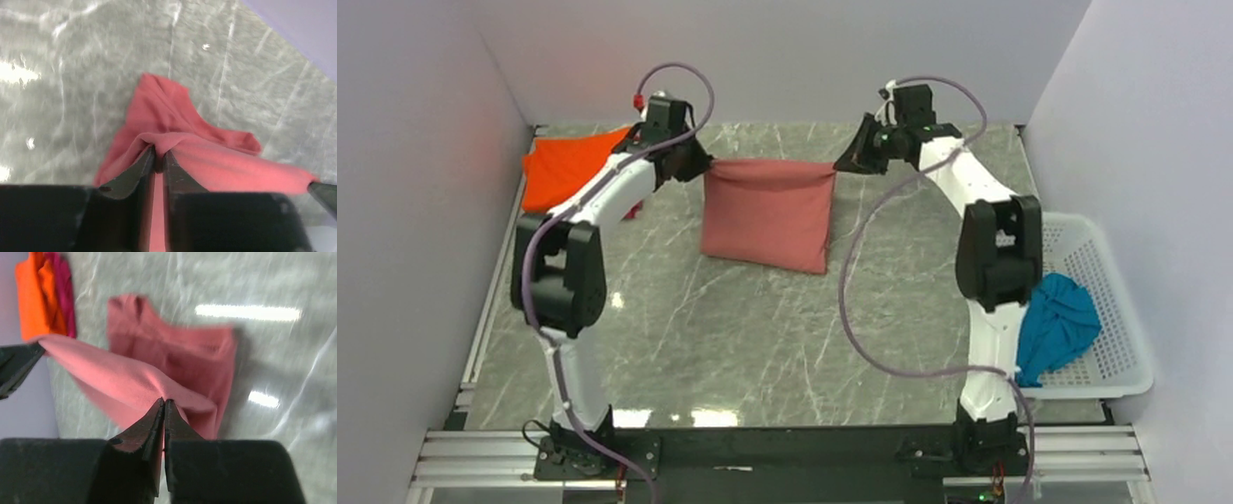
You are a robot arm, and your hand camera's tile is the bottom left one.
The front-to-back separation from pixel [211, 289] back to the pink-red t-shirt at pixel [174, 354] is 4.5 cm.
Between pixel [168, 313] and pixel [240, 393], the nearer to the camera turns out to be pixel [240, 393].
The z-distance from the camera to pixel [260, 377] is 21.8 cm.
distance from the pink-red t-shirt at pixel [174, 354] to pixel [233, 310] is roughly 9.4 cm
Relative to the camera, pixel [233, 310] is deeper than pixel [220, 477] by 19.2 cm.
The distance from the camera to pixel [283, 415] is 21.1 cm.
